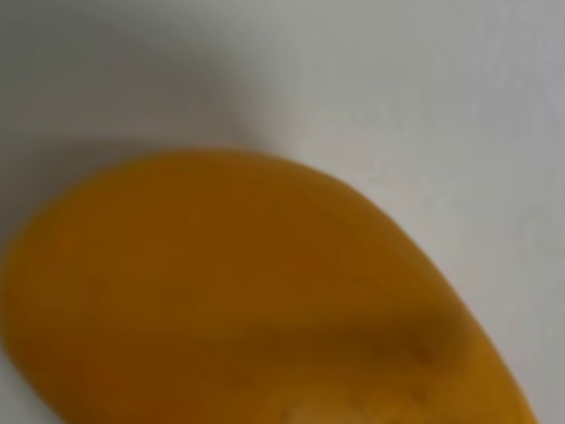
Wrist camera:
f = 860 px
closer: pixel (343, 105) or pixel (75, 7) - pixel (75, 7)
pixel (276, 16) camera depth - 15.5 centimeters
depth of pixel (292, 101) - 15.9 centimeters
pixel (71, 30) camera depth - 14.2 centimeters
